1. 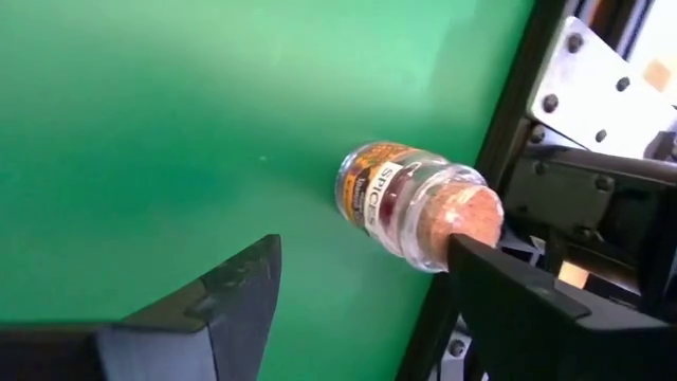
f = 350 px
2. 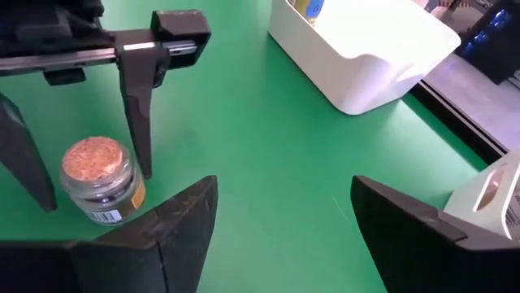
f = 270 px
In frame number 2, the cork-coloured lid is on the left.
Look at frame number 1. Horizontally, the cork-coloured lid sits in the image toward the right.
